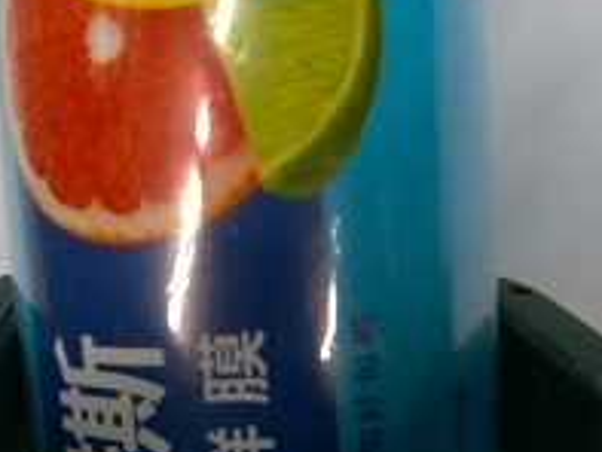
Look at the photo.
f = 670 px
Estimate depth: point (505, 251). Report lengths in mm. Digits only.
115
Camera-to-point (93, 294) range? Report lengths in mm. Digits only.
52
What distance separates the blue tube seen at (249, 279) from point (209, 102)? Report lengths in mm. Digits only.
14
